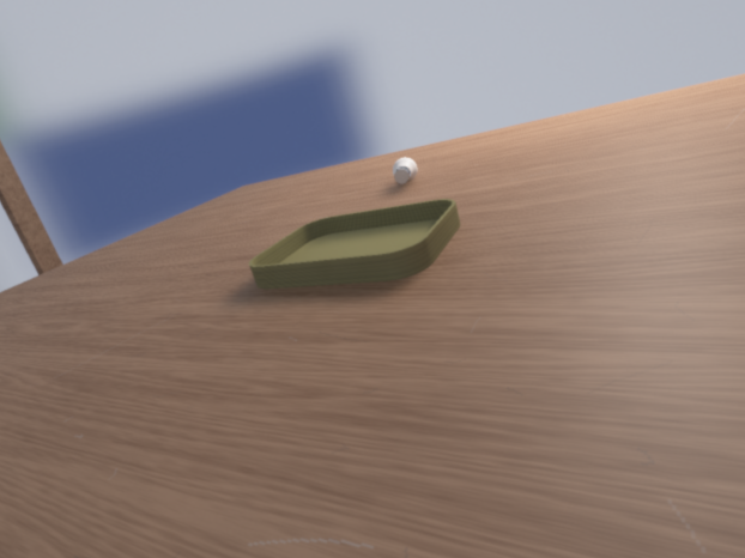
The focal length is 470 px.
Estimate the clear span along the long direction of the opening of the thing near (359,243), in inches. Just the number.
5.1
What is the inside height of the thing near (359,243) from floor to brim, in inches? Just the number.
0.6
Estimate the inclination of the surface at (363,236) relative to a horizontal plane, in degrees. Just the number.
0
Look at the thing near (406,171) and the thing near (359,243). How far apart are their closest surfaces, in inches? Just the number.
5.1
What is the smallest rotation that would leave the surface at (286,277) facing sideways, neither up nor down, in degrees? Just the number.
0
